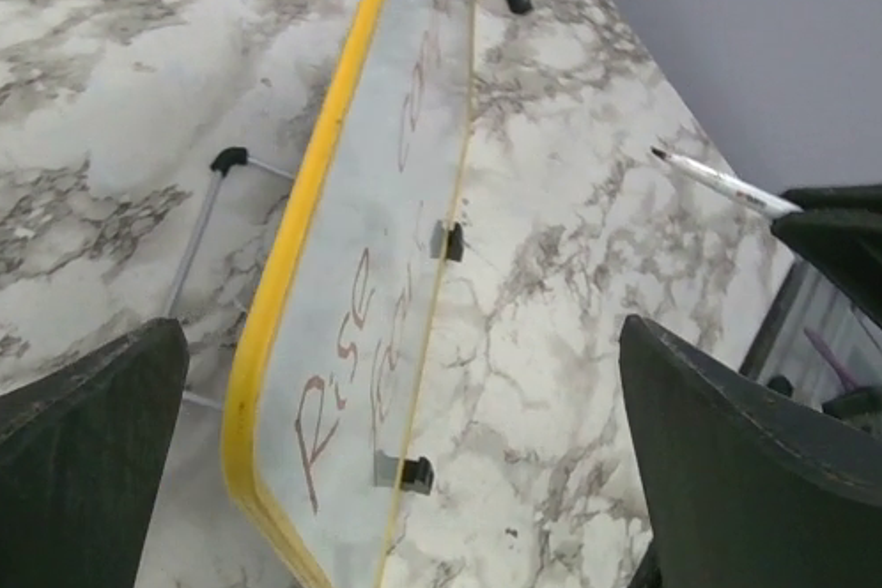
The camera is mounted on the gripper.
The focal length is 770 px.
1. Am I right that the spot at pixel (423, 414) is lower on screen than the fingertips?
Yes.
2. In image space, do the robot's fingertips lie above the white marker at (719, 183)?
No.
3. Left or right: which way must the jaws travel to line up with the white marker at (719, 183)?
Going by the photo, right.
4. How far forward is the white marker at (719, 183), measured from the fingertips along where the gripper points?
Looks like 168 mm.
